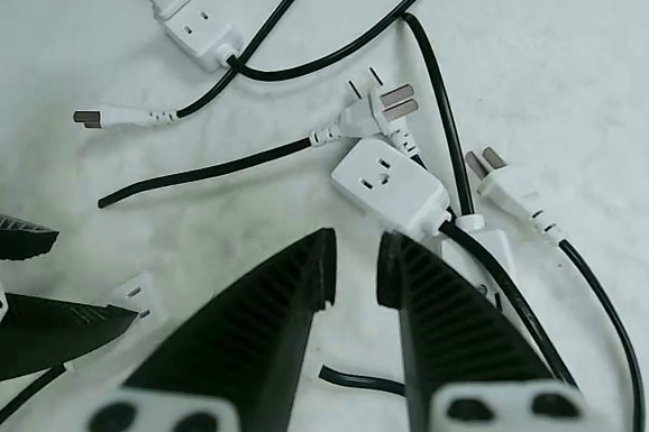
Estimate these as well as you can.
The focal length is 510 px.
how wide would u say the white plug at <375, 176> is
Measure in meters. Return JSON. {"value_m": 0.028}
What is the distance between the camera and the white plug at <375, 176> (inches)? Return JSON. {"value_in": 8.9}
